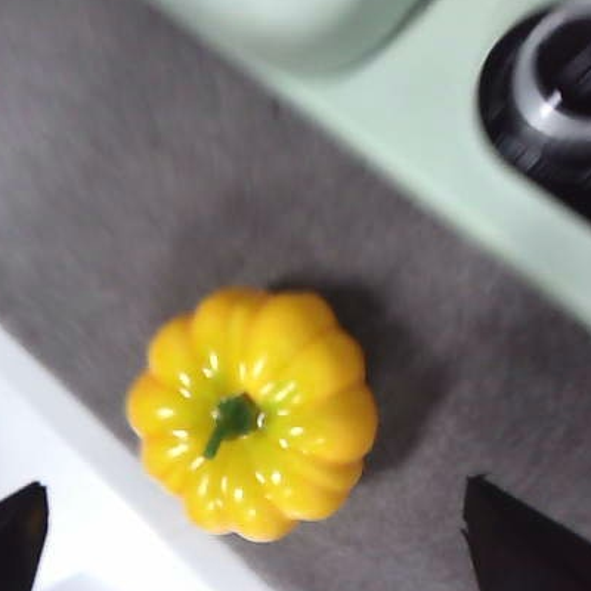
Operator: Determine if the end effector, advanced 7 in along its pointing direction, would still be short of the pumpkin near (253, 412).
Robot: no
